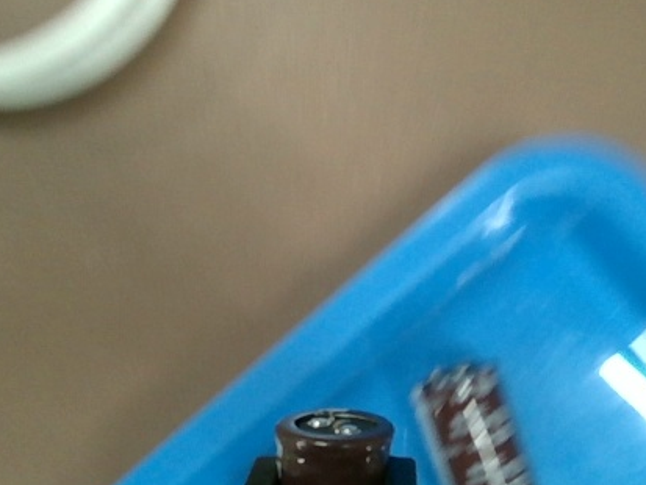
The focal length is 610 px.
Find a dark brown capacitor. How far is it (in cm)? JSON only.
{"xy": [465, 418], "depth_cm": 19.1}
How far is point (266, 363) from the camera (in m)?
0.194
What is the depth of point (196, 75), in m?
0.230
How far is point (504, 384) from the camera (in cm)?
21.8
